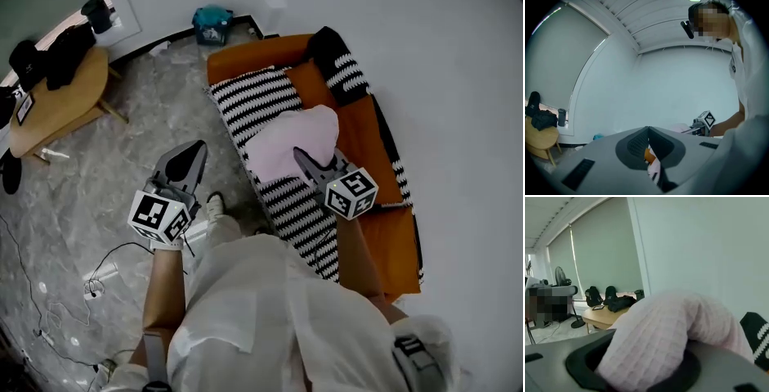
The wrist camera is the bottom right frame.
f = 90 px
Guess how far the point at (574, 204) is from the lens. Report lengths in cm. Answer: 116.4 cm
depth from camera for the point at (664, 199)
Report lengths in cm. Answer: 93.9 cm
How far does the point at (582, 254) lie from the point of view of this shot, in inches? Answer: 71.0 in
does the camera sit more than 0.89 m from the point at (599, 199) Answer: Yep
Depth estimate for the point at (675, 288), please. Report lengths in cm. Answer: 131.0 cm
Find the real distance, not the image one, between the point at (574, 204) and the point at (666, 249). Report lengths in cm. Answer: 228.0 cm
